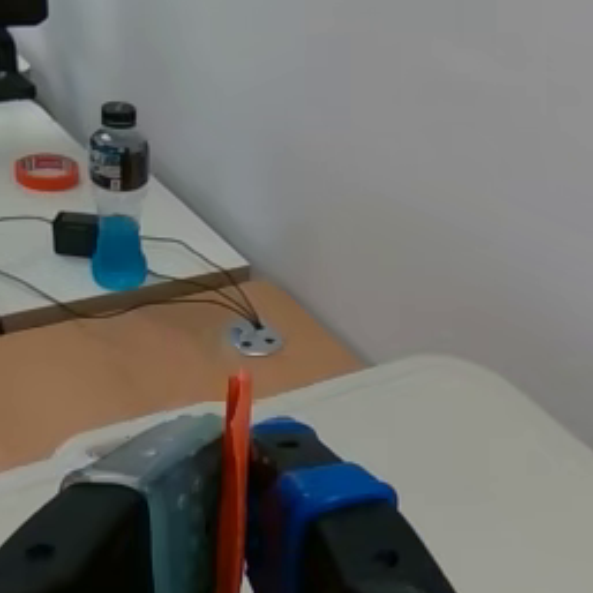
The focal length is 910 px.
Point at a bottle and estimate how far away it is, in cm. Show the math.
Location: (116, 148)
Edge pixels: (119, 102), (119, 289)
Size in the image = 289 - 102 = 187 px
Actual size ~ 22.5 cm
Depth = focal length * actual size / size in the image = 910 * 22.5 / 187 = 109.5 cm
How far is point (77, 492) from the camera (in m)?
0.100
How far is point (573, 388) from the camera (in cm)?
82.2
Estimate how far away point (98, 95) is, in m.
1.481
